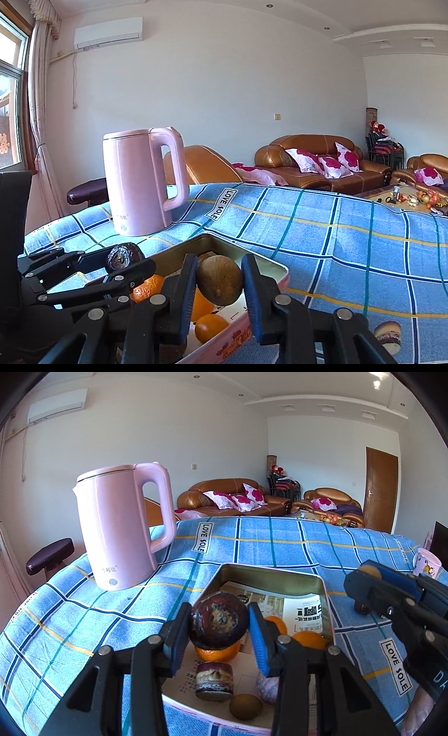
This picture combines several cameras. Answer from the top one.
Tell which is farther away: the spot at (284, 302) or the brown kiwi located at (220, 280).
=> the brown kiwi located at (220, 280)
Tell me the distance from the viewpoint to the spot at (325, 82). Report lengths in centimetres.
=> 290.0 centimetres
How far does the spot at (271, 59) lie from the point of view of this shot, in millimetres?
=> 2500 millimetres
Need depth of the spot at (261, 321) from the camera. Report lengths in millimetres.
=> 61 millimetres
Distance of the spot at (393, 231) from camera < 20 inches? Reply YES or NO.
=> YES
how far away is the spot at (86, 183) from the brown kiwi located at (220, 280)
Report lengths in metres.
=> 2.139 metres
